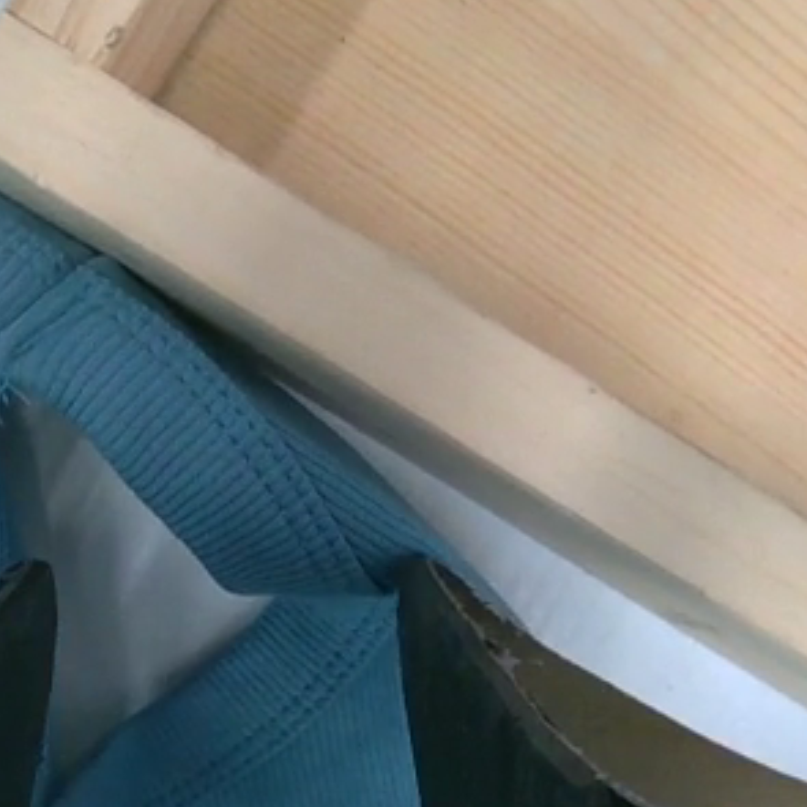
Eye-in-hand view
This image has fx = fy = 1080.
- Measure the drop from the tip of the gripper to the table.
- 3.4cm
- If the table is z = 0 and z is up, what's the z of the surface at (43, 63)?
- 5.1cm
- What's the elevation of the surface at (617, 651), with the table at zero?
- 0.0cm
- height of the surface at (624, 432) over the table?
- 5.1cm
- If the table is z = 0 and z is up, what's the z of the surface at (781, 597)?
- 5.1cm
